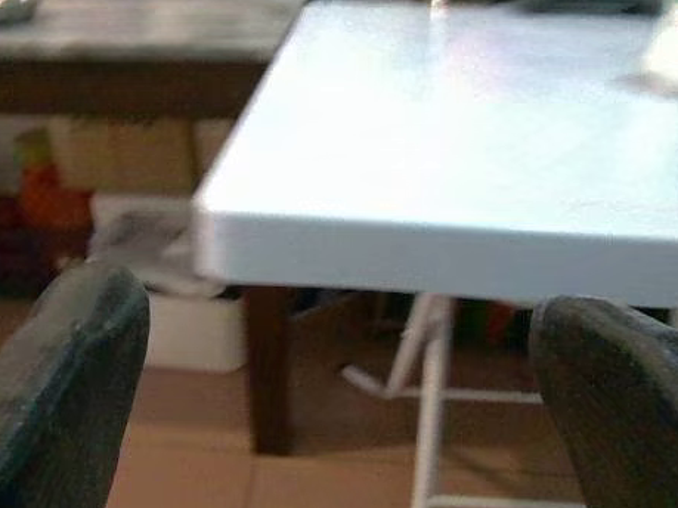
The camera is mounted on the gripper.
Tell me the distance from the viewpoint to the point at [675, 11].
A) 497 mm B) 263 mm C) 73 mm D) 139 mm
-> A
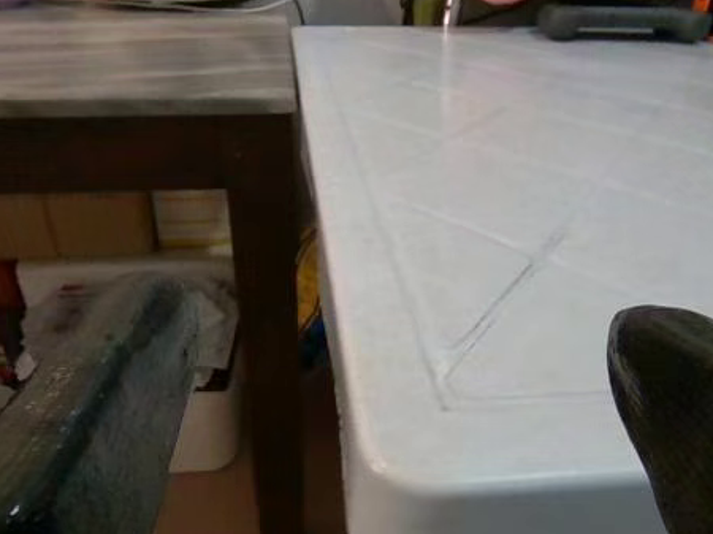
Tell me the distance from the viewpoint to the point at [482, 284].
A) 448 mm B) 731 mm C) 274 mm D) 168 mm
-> C
